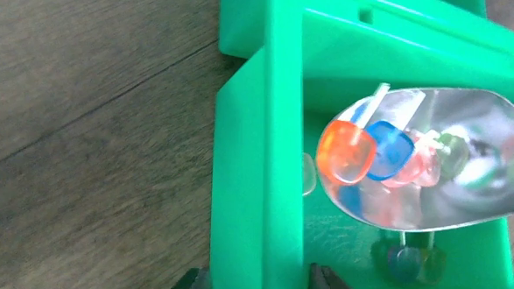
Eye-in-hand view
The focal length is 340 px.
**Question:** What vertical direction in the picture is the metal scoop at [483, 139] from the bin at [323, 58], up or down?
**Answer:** down

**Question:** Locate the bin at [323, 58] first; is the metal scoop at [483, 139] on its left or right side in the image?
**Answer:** right

